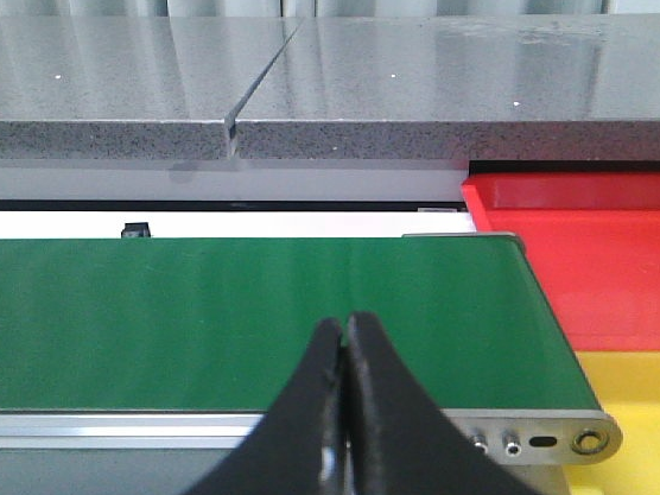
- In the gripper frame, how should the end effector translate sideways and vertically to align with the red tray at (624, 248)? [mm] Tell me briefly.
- The gripper should go 234 mm right and 140 mm down.
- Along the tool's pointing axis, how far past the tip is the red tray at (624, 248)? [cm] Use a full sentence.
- Along the gripper's pointing direction, the red tray at (624, 248) lies ahead of the fingertips by 35.5 cm.
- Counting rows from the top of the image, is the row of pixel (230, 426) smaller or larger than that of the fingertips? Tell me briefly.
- The row number is larger for pixel (230, 426).
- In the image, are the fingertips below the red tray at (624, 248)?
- Yes.
